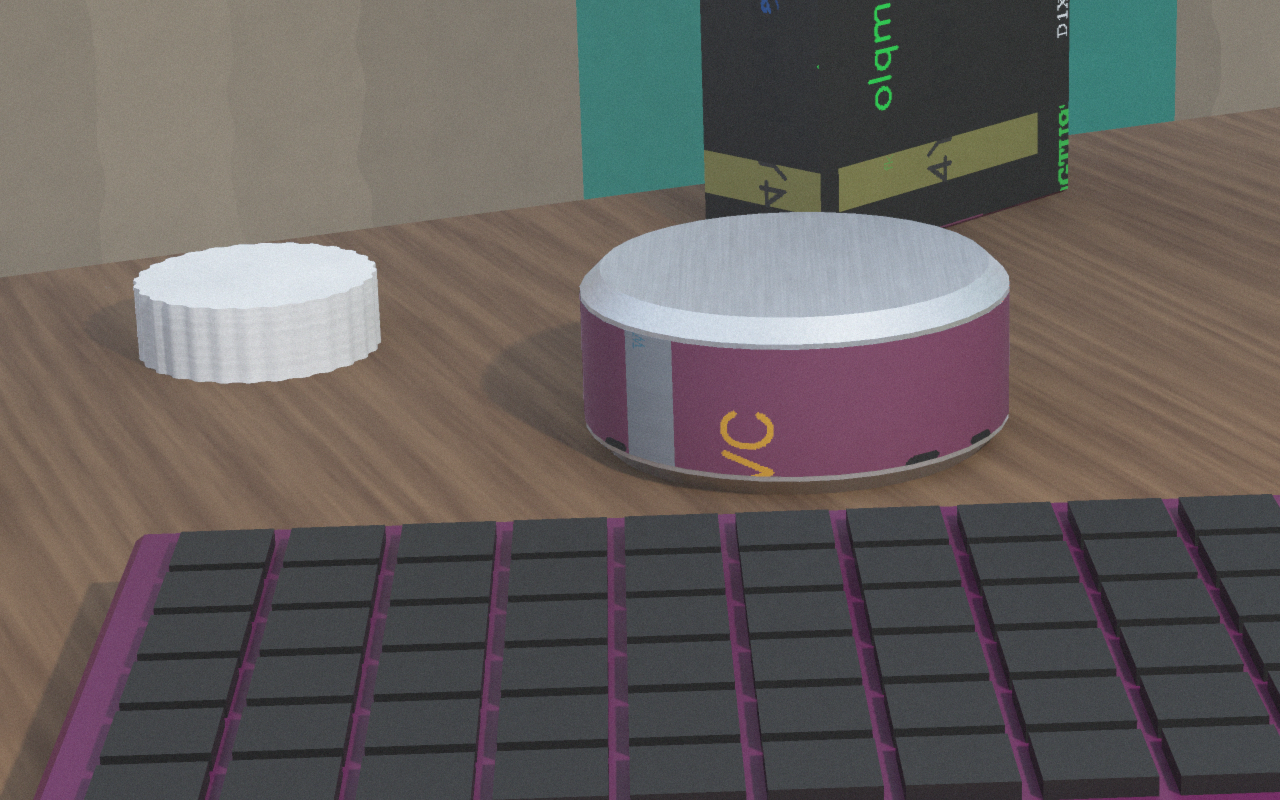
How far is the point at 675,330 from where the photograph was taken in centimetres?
59.0

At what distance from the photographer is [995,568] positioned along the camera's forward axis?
50.9 centimetres

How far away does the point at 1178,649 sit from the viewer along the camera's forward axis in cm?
47.5

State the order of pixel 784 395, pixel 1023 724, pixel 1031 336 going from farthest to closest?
pixel 1031 336 → pixel 784 395 → pixel 1023 724

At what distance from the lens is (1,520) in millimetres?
596

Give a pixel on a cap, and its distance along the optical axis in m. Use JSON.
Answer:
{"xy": [257, 312], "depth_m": 0.669}

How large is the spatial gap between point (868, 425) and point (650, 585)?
0.311 feet

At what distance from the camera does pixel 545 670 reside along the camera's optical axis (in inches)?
18.71

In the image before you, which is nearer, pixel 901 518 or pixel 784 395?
pixel 901 518

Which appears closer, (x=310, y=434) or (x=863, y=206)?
(x=310, y=434)

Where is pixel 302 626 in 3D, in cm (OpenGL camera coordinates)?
(-5.3, -3.6, -49.5)

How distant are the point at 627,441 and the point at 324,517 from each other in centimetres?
6.0

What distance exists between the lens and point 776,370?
1.916 ft

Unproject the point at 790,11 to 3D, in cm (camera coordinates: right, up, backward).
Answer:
(3.5, 9.0, -73.2)

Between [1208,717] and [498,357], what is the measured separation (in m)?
0.266

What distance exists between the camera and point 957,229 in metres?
0.774

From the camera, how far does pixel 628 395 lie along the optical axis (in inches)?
23.69

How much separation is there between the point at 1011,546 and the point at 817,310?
0.086m
